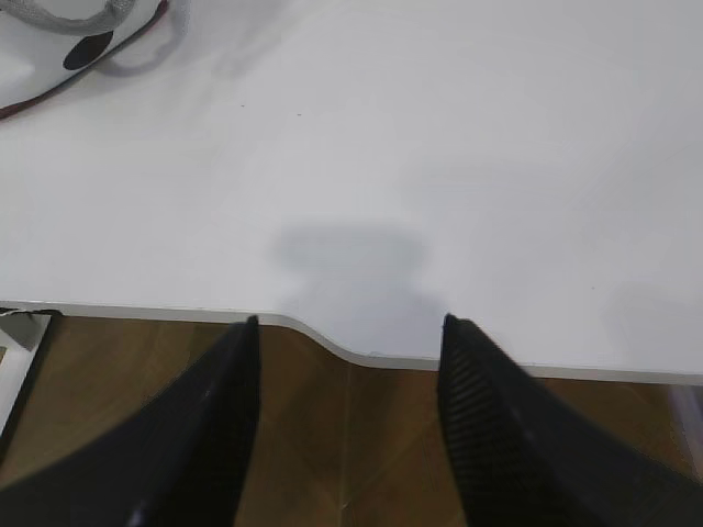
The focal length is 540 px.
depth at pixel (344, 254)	36.2 cm
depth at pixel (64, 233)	37.3 cm
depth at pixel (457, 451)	10.8 cm
